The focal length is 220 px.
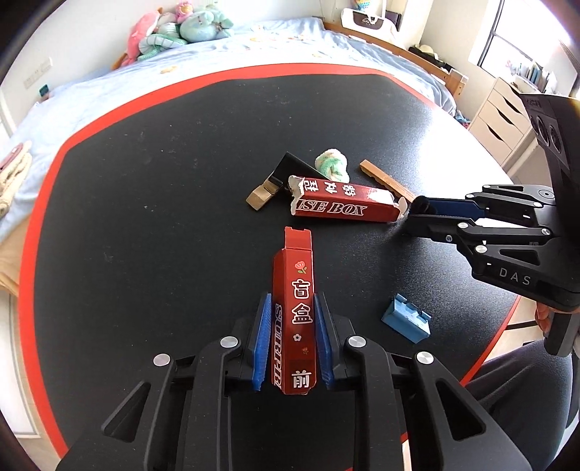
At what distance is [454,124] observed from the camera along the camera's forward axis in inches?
11.71

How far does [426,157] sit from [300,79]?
0.758 ft

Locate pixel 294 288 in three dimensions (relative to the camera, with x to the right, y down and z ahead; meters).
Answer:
(0.001, 0.023, 0.118)

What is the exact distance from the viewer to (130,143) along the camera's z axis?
0.191 meters

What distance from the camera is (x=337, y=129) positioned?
0.220m

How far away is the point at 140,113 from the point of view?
0.737ft

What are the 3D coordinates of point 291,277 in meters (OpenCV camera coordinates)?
(-0.001, 0.017, 0.120)

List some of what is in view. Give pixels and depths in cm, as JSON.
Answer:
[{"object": "tan block", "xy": [259, 198], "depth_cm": 15.5}, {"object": "black table", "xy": [145, 188], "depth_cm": 16.2}, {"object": "small blue block", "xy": [406, 321], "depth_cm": 11.8}, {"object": "long red box", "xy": [294, 319], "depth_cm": 11.0}]

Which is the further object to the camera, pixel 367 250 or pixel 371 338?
pixel 367 250

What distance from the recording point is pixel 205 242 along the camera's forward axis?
144 mm

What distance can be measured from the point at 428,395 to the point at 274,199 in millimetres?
154

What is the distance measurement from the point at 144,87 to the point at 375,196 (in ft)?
2.285

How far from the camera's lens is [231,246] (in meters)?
0.145

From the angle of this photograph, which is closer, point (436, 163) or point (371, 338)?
point (371, 338)

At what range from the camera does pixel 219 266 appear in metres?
0.138

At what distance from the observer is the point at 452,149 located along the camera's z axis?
24.6 cm

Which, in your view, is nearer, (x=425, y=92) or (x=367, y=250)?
(x=367, y=250)

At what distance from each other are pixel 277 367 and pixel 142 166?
0.212 meters
